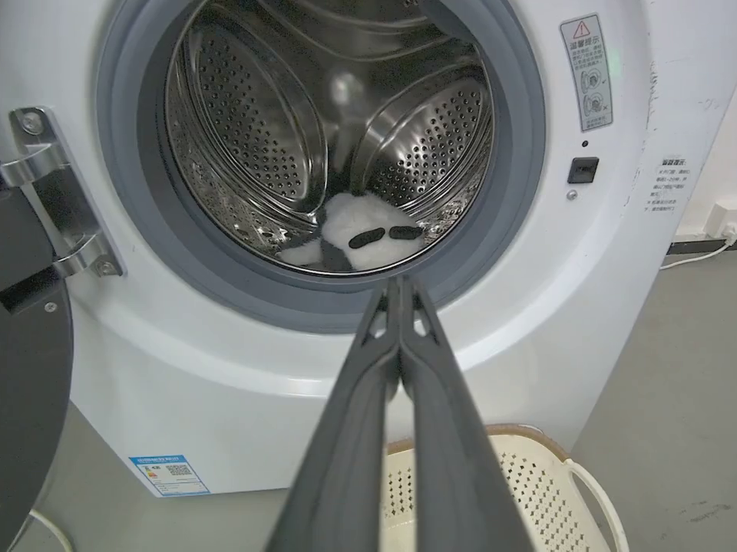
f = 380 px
Estimate the distance between the camera and pixel (x=553, y=48). Answer: ~241 mm.
How much farther off is pixel (x=268, y=22) than pixel (x=517, y=451)? Answer: ~90 mm.
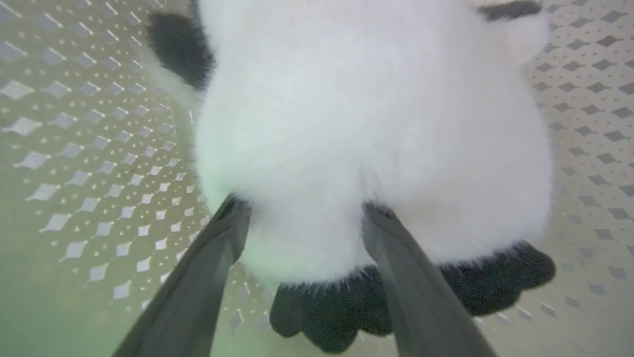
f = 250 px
Estimate the distance between the camera and pixel (x=545, y=100). Answer: ~176 mm.
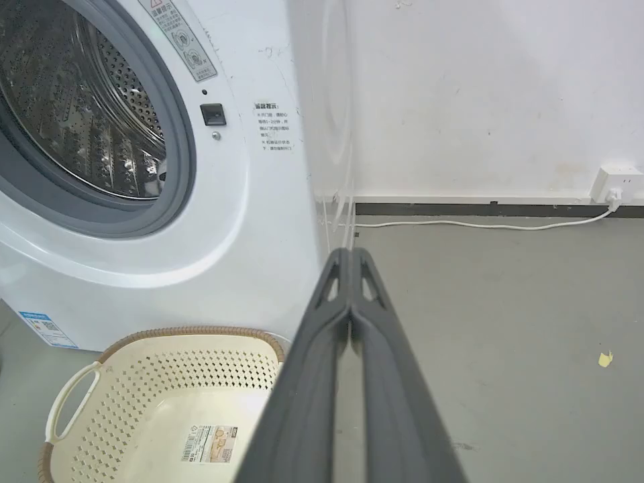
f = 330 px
Estimate the distance between the camera and pixel (x=141, y=466). Answer: ~520 mm.
